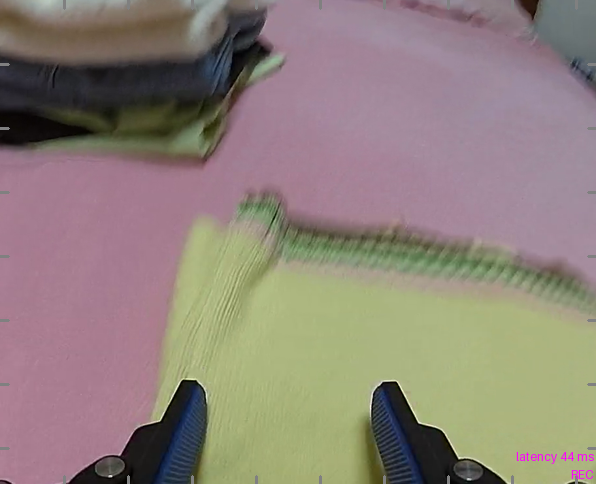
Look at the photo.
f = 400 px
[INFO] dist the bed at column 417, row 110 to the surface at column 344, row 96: 8.4 centimetres
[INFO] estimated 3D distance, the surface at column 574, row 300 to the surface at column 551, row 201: 16.0 centimetres
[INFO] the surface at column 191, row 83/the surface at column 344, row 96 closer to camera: the surface at column 191, row 83
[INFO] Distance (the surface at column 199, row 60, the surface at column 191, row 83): 1.9 centimetres
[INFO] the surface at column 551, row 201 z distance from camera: 33.9 centimetres
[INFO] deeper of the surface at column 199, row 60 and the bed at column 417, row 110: the bed at column 417, row 110
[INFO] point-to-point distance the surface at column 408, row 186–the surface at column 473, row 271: 10.2 centimetres
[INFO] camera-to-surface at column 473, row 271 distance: 22.0 centimetres
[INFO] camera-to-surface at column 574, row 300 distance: 21.7 centimetres
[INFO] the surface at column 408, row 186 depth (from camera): 30.1 centimetres
